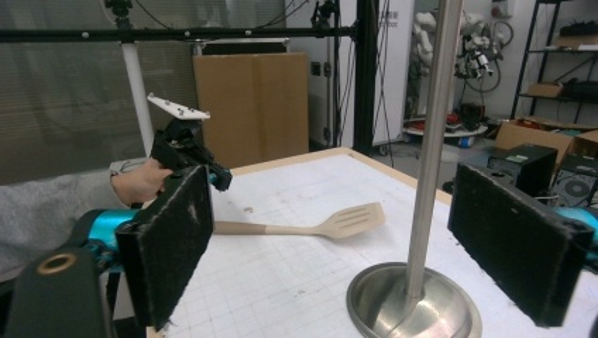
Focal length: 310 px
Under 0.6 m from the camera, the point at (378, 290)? Yes
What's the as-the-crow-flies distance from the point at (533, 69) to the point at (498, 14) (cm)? 72.5 cm
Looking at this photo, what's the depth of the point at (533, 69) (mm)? 3327 mm
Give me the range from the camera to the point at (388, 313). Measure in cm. 34.2 cm
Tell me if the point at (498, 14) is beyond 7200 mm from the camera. No
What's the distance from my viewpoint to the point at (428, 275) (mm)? 398 mm
